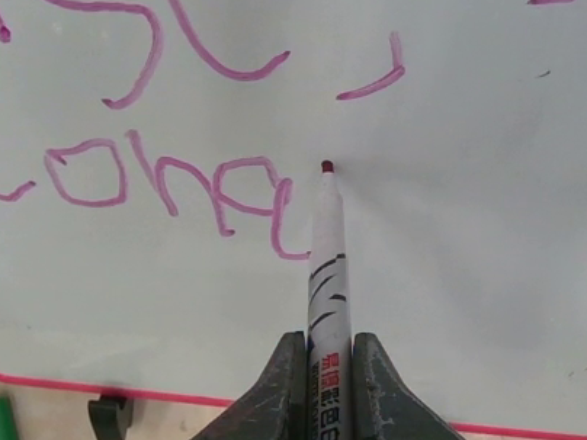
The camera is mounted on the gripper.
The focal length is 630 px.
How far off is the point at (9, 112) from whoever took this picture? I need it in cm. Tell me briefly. The depth of the point at (9, 112) is 18.8 centimetres.
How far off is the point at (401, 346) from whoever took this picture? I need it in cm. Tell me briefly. The depth of the point at (401, 346) is 24.5 centimetres.
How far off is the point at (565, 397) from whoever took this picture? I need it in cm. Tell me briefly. The depth of the point at (565, 397) is 25.6 centimetres.
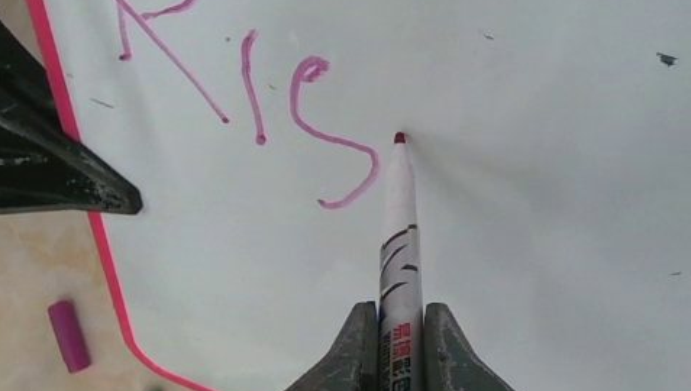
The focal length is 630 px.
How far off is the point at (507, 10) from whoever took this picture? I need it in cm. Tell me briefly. The depth of the point at (507, 10) is 14.9 centimetres.
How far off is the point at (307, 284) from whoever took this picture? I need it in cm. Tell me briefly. The depth of the point at (307, 284) is 24.9 centimetres.
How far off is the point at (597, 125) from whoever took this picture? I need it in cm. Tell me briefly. The depth of the point at (597, 125) is 15.7 centimetres.
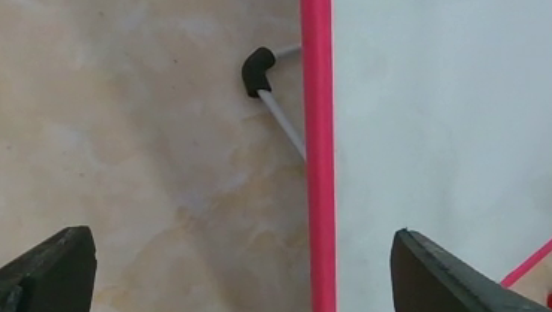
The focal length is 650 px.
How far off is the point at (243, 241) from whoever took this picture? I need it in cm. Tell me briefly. The depth of the point at (243, 241) is 26.3 centimetres.
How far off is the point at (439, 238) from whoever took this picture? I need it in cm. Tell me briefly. The depth of the point at (439, 238) is 23.0 centimetres.
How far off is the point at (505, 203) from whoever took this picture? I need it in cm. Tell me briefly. The depth of the point at (505, 203) is 25.9 centimetres.
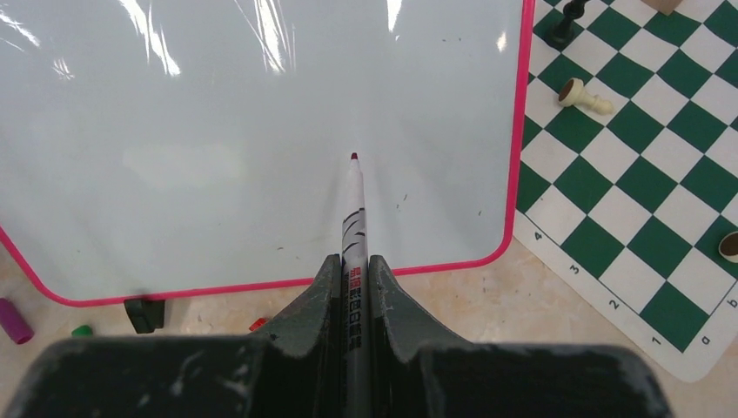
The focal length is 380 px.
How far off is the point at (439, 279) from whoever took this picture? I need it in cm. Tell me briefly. The depth of the point at (439, 279) is 29.8 centimetres.
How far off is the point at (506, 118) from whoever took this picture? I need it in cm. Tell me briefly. The depth of the point at (506, 118) is 22.3 centimetres.
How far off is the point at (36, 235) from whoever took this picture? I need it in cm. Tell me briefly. The depth of the point at (36, 235) is 25.3 centimetres.
